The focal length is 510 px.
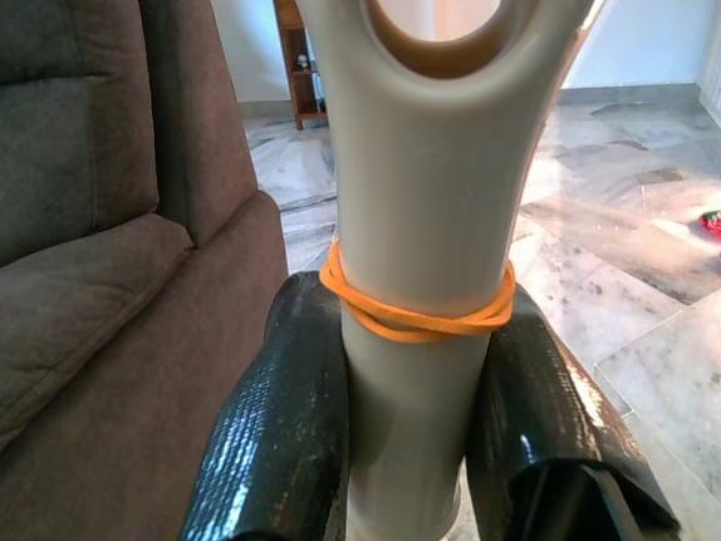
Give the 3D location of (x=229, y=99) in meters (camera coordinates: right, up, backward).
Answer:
(-0.214, 0.279, -0.830)

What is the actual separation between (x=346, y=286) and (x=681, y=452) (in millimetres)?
1066

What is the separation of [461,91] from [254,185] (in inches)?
33.97

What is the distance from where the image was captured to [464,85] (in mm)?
71

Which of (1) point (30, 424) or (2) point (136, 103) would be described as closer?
(1) point (30, 424)

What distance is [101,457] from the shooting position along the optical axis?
1.799ft

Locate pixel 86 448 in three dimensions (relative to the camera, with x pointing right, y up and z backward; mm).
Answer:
(-281, -183, -529)

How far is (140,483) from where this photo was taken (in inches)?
24.19

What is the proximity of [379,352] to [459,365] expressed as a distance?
0.010 m

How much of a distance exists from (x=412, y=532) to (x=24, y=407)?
500mm

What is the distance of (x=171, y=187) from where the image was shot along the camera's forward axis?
734 millimetres

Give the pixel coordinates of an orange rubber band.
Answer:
[417,319]

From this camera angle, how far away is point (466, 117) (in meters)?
0.072

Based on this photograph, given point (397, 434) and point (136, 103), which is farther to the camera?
point (136, 103)

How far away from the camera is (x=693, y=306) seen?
3.962 ft

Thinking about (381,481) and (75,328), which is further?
(75,328)

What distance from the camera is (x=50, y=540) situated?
0.500 m

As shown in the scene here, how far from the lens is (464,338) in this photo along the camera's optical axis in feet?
0.204
